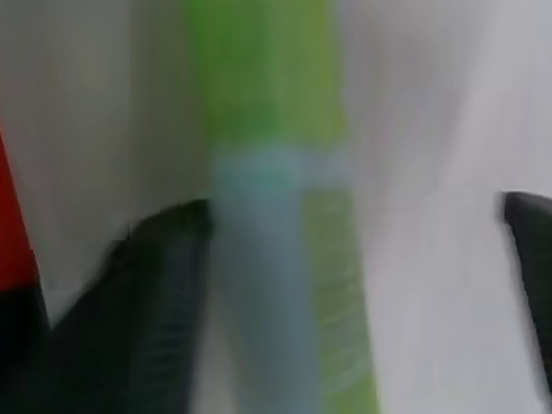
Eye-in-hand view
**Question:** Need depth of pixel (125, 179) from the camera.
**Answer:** Approximately 9.6 centimetres

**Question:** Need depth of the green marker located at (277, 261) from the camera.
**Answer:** Approximately 9.2 centimetres

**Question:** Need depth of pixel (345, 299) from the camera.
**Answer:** Approximately 9.9 centimetres

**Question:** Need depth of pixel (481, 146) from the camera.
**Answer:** Approximately 13.2 centimetres

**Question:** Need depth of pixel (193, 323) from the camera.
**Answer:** Approximately 8.2 centimetres

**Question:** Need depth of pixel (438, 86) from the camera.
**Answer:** Approximately 12.8 centimetres

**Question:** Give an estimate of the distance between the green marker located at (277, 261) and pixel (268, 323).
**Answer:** Approximately 0.9 centimetres

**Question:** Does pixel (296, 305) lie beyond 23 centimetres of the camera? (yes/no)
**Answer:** No

